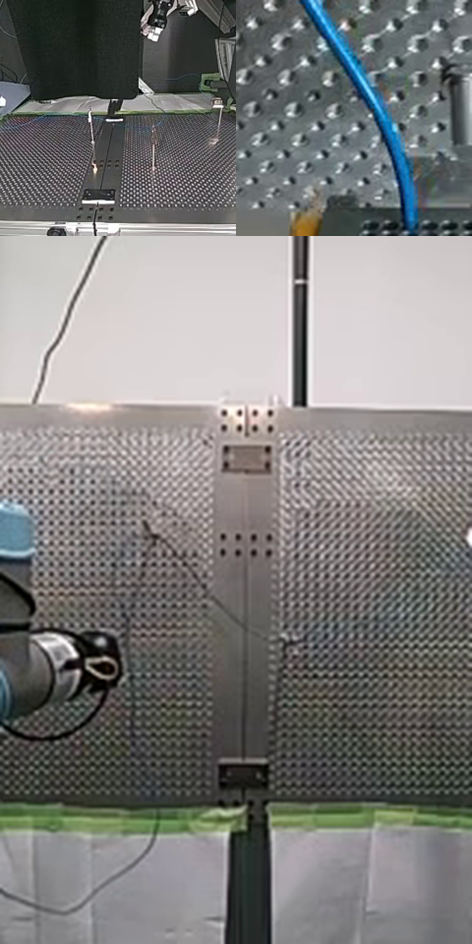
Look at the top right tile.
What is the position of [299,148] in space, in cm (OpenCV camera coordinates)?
(-2.8, 1.6, 33.8)

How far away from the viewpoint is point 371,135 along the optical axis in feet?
1.07

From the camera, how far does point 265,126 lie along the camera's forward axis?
331 mm

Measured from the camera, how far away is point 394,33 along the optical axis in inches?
11.29

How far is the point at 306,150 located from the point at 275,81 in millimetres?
46

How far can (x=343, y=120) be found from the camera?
0.32 m

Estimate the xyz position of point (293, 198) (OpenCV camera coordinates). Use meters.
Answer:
(-0.033, 0.045, 0.365)

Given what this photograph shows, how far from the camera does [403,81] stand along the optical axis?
0.996 feet

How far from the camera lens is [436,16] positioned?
0.28 m

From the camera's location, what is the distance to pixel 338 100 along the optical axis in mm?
315

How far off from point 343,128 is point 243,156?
0.06 metres

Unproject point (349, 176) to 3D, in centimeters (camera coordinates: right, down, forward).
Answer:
(-0.2, 3.1, 34.9)

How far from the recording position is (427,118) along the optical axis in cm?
31.8

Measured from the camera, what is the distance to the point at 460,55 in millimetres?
291
